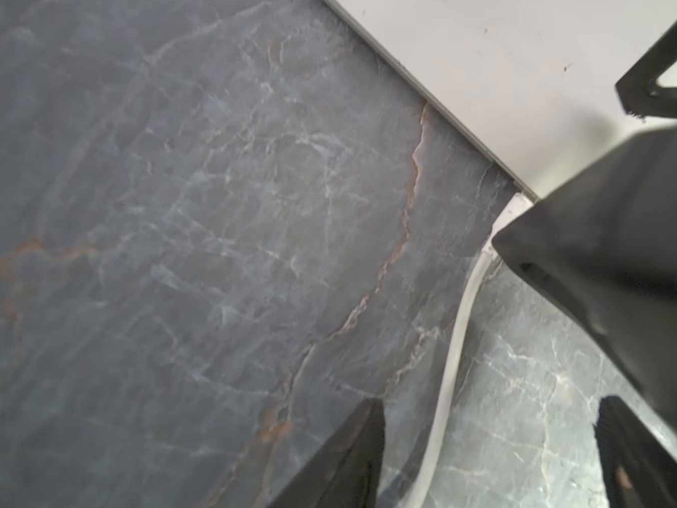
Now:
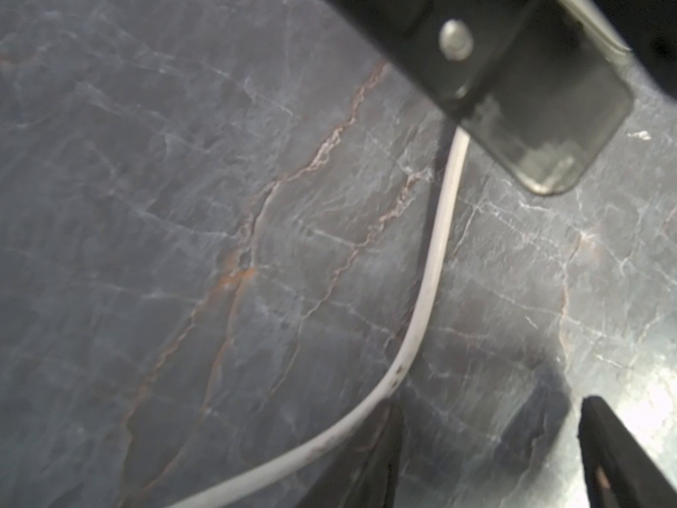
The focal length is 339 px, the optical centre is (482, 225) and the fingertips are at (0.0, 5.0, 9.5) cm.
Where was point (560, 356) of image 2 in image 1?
[543, 486]
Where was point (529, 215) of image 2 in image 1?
[515, 363]
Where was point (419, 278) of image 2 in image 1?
[429, 423]
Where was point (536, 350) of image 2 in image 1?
[523, 482]
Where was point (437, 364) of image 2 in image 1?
[442, 501]
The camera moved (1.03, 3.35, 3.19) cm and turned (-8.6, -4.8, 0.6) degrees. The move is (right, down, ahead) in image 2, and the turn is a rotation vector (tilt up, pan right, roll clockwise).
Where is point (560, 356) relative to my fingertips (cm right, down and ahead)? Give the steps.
Match in image 1: (543, 486)
Lens distortion: small, but non-square pixels can throw off triangulation
Depth by eye ≈ 10.4 cm
Right of the camera ≈ 2.4 cm
Down from the camera ≈ 3.8 cm
From the fingertips = (right, down, depth) - fingertips = (2.4, 3.8, 10.4) - (0.0, 5.0, 9.5) = (2.4, -1.2, 0.9) cm
Is that point where the fingertips would close? maybe
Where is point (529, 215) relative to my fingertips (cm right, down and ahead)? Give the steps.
Match in image 1: (515, 363)
Lens distortion: small, but non-square pixels can throw off triangulation
Depth by eye ≈ 10.6 cm
Right of the camera = (x - centre x) * depth / focal length = (529 - 482) * 10.6 / 339 = 1.5 cm
Down from the camera = (y - centre y) * depth / focal length = (215 - 225) * 10.6 / 339 = -0.3 cm
From the fingertips = (right, down, depth) - fingertips = (1.5, -0.3, 10.6) - (0.0, 5.0, 9.5) = (1.5, -5.3, 1.1) cm
Is that point where the fingertips would close? no
